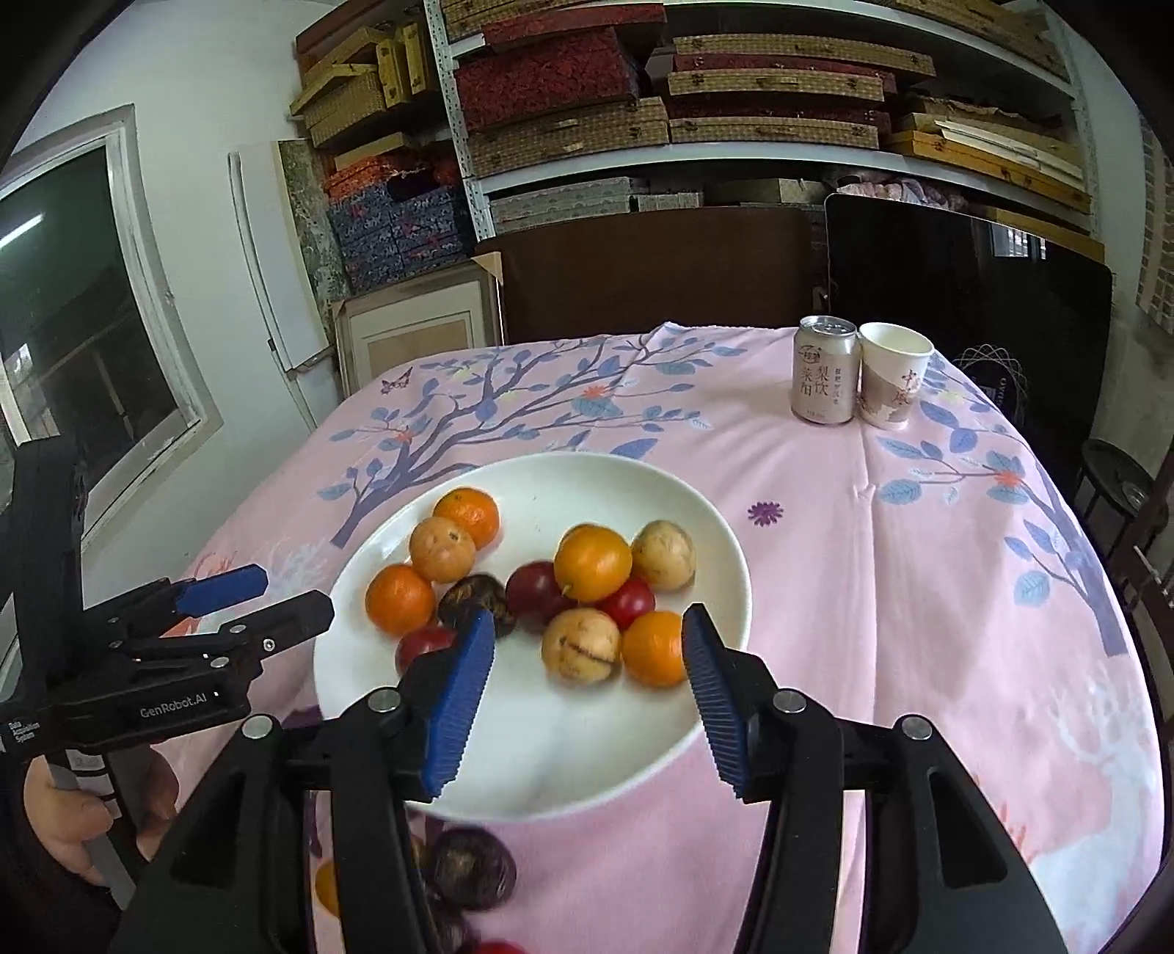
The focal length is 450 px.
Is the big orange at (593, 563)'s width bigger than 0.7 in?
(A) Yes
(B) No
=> A
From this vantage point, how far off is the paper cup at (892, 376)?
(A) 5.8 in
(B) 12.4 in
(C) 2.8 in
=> B
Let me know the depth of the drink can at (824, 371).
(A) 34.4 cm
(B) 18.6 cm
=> A
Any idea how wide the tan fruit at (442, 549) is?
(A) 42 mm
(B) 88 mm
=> A
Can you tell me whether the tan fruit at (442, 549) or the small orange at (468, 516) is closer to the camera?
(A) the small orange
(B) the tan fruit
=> B
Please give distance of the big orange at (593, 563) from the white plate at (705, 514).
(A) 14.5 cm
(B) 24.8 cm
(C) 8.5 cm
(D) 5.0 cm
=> C
